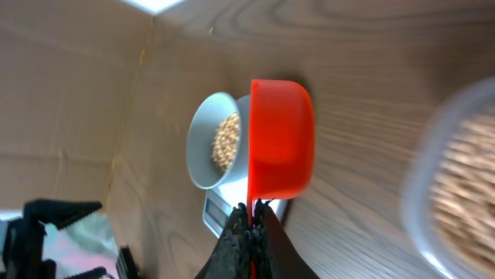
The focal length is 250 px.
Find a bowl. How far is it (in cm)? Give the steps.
Location: (219, 105)
Opposite edges: (216, 186), (219, 92)
Size in the image = sqrt((219 - 216)^2 + (186 - 92)^2) = 94 px
Real size: about 11.9 cm
Distance = focal length * real size / size in the image = 250 * 11.9 / 94 = 31.6 cm
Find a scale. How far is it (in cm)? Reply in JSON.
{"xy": [226, 194], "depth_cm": 37.1}
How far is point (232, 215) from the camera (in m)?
0.091
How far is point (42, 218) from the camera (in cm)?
34.2
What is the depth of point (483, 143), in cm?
13.9
